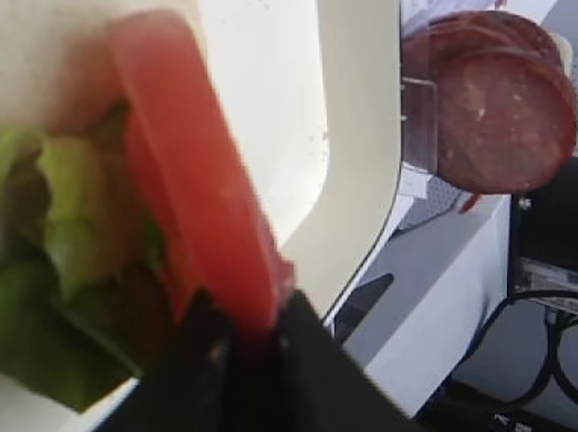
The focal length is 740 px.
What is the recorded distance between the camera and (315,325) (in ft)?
0.34

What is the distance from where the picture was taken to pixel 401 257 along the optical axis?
0.45m

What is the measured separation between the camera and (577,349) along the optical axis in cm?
52.3

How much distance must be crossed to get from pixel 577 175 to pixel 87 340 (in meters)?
0.37

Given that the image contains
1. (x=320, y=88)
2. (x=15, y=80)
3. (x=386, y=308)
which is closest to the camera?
(x=15, y=80)

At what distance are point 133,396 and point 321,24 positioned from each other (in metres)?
0.17

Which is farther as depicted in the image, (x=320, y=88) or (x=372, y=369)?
(x=372, y=369)

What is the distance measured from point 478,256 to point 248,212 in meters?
0.36

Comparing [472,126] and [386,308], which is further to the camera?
[386,308]

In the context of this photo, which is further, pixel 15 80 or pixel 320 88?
pixel 320 88

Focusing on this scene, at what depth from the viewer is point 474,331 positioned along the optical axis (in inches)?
19.30

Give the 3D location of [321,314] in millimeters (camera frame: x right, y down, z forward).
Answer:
(10, 32, 240)

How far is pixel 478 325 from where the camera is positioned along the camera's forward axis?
487mm

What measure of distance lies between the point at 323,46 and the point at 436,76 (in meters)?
0.04

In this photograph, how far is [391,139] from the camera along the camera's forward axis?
25.6cm

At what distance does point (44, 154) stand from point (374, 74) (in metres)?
0.14

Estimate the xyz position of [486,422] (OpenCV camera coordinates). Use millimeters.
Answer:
(723, 757, 2850)

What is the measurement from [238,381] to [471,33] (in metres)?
0.18

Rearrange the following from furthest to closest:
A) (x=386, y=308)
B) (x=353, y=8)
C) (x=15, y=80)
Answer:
(x=386, y=308) → (x=353, y=8) → (x=15, y=80)

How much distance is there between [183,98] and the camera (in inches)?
3.95

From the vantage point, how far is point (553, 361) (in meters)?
0.54

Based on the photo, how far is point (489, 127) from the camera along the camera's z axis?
254mm

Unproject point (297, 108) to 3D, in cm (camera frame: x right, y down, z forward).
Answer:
(0.3, -3.5, 23.8)
